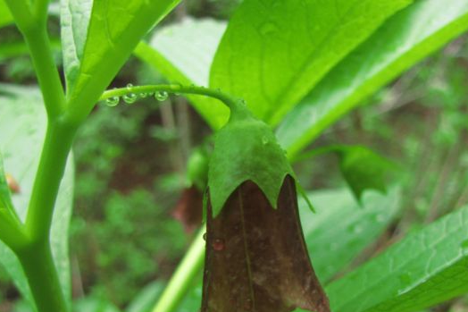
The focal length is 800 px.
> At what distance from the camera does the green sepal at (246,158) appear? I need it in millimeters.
77 millimeters, roughly.
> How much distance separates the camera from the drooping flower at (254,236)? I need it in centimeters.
The drooping flower at (254,236) sits about 8.1 centimeters away.
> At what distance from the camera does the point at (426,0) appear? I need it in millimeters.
About 116 millimeters.
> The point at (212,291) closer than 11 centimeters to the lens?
Yes.
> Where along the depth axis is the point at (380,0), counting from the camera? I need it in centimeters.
That's 9.0 centimeters.
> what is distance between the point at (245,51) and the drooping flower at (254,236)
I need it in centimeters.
~2.5 centimeters
